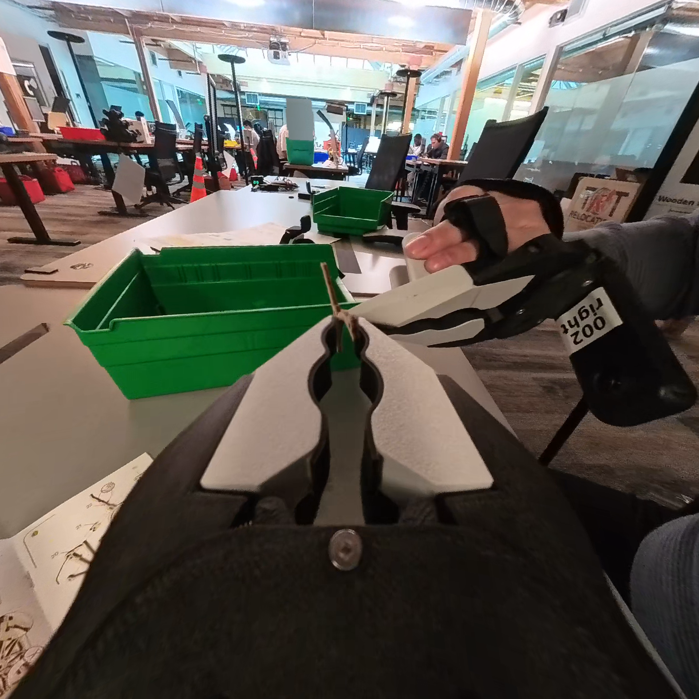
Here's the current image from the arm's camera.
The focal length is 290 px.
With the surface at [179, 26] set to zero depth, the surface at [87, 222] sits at -1.5 m.
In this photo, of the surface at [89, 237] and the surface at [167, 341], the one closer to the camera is the surface at [167, 341].
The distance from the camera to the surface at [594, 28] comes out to 3.8 m.
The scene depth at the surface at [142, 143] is 3.5 m.
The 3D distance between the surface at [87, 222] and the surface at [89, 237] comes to 0.7 m.
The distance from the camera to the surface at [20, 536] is 0.2 m.
